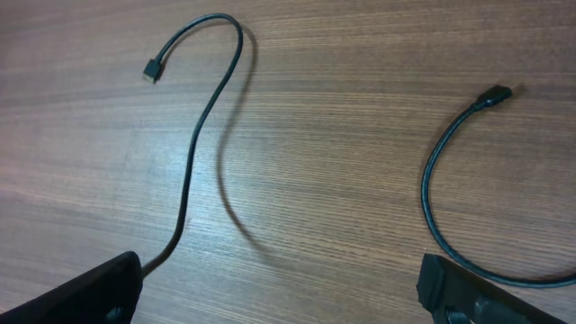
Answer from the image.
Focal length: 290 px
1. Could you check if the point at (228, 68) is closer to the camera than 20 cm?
No.
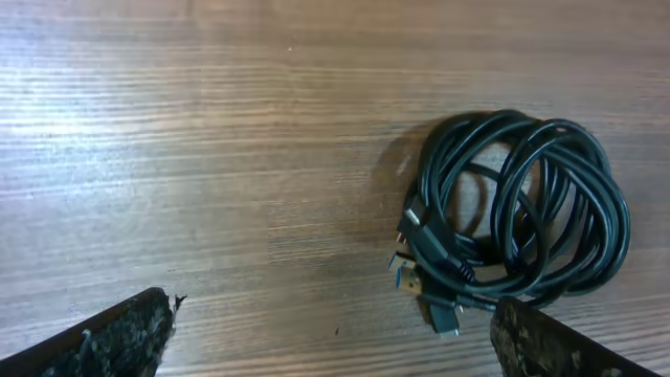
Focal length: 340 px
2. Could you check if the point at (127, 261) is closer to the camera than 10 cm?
No.
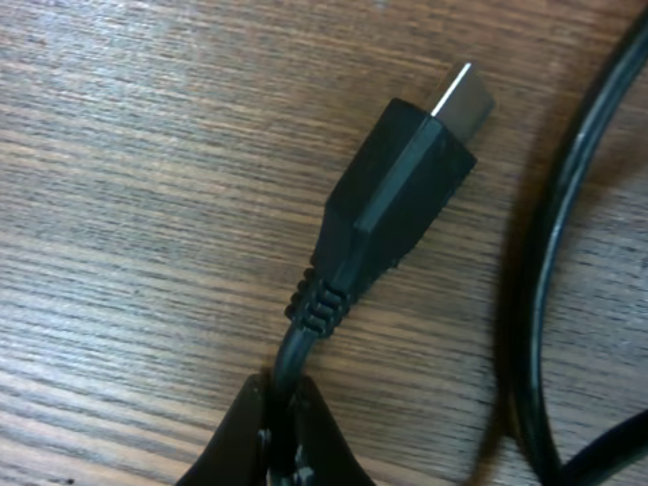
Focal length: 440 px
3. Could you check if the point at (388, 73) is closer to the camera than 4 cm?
No.
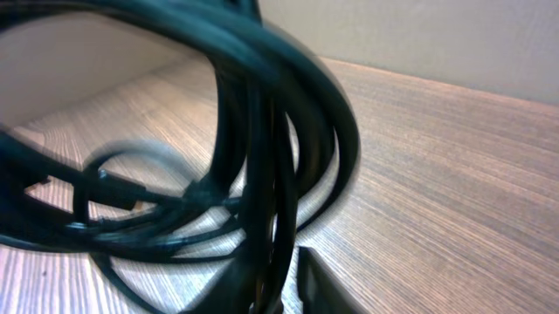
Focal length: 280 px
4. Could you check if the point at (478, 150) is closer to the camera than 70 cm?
Yes.
